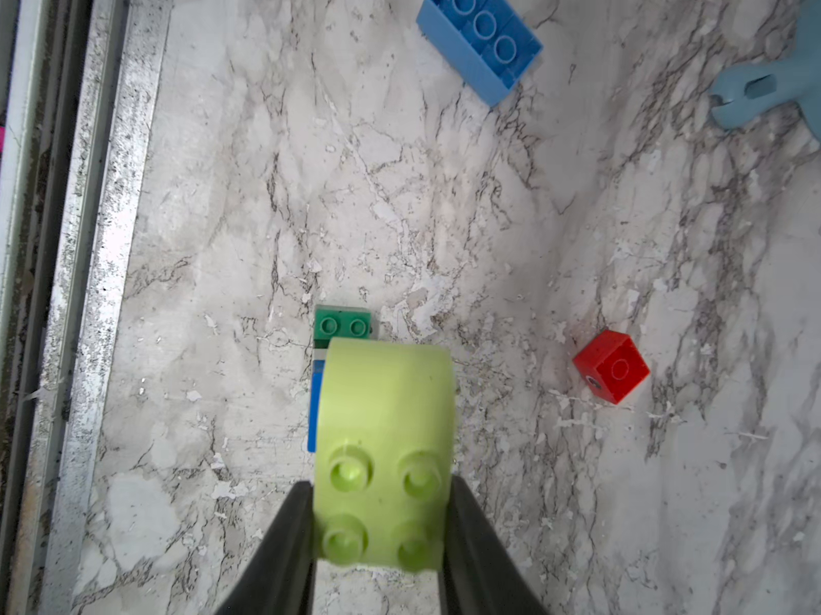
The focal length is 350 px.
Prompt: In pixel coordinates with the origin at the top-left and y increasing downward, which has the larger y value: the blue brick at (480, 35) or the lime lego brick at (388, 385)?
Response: the lime lego brick

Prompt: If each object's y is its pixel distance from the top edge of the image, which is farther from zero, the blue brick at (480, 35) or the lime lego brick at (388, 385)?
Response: the lime lego brick

